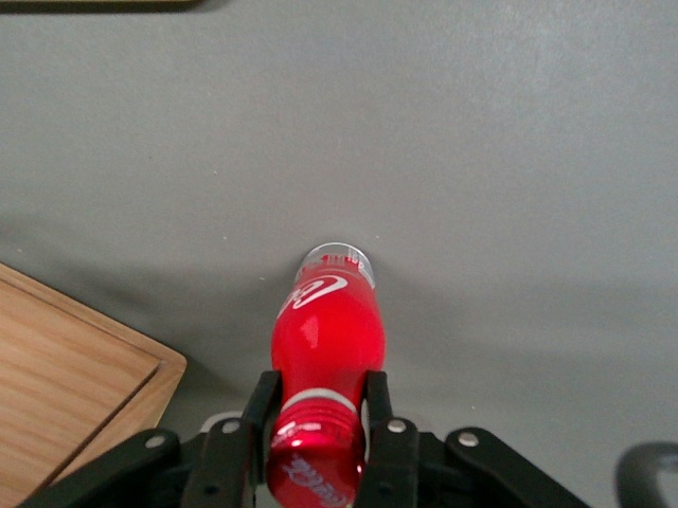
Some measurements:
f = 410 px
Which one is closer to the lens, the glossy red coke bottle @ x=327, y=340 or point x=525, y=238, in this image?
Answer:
The glossy red coke bottle @ x=327, y=340.
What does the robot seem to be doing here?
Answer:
It seems to be gripping a red bottle, either to pick it up or to set it down.
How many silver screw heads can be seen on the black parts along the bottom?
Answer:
Four
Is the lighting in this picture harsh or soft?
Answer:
Fairly soft, with gentle shadows
